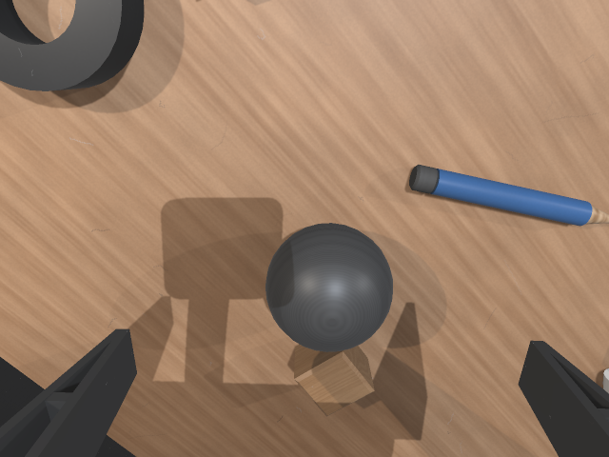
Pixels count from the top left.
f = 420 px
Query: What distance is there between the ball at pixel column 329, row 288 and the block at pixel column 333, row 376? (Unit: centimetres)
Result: 5.6 cm
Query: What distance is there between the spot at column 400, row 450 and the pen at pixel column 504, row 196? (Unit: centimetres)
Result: 14.4 cm
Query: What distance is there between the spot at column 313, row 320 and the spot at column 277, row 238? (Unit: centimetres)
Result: 5.0 cm
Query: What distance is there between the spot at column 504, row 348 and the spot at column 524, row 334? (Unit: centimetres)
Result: 1.1 cm
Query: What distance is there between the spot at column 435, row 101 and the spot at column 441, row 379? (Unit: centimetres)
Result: 13.0 cm
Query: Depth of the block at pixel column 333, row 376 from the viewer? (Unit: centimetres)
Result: 17.3 cm
